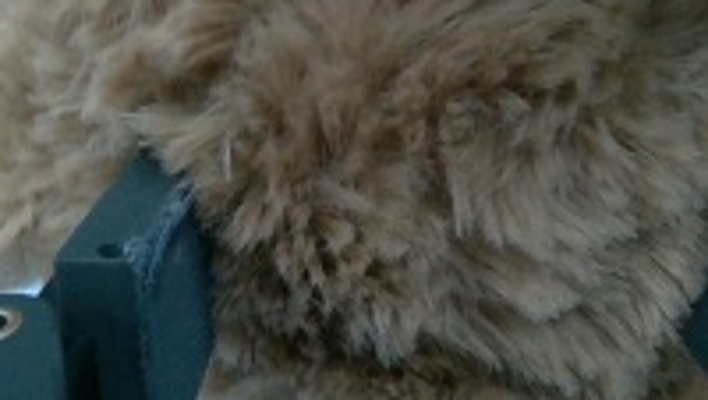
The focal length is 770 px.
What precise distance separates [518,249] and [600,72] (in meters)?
0.020

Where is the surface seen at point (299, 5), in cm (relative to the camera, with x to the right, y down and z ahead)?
(-0.6, -2.1, 8.0)

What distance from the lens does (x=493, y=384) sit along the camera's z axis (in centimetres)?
8.8

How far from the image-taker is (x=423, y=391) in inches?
3.48

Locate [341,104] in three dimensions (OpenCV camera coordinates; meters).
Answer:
(-0.001, -0.010, 0.079)

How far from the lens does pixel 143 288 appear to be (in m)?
0.071

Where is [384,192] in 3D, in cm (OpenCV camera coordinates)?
(0.3, -0.1, 8.0)

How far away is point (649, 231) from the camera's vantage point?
0.276 ft

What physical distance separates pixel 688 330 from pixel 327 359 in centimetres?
4.3

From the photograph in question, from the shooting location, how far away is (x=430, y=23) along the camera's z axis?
0.077 meters

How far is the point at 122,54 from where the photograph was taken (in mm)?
86

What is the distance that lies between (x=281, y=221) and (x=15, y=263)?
38 mm

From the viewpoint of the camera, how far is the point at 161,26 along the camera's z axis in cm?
8.4

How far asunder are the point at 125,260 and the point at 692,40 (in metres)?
0.062

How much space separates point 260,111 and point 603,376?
48 millimetres

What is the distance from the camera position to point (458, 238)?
0.264ft

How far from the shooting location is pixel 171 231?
0.077 metres
